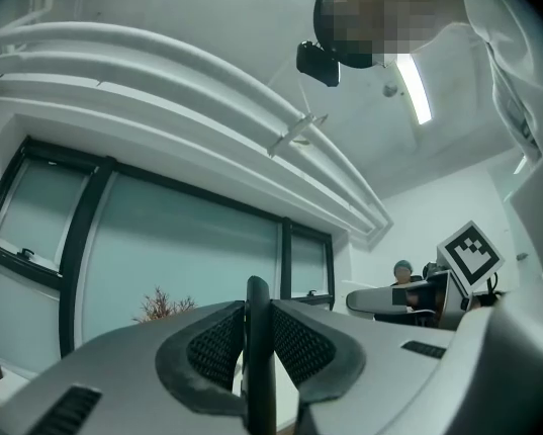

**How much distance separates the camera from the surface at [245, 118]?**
around 83.1 cm

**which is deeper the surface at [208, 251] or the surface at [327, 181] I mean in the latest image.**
the surface at [327, 181]

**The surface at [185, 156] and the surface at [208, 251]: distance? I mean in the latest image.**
around 71.1 cm

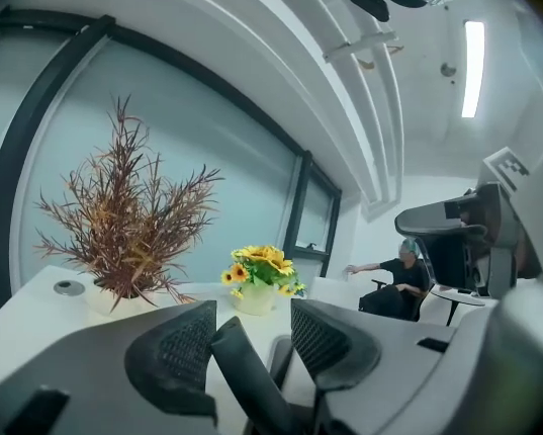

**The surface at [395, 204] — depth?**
around 226.2 cm

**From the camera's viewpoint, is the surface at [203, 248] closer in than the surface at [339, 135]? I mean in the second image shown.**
yes

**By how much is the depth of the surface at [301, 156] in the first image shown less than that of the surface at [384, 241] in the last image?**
112.7 cm

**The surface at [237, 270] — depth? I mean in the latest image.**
around 34.1 cm

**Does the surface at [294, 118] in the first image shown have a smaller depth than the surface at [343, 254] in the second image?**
yes

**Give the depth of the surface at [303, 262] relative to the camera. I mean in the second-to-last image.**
around 174.3 cm

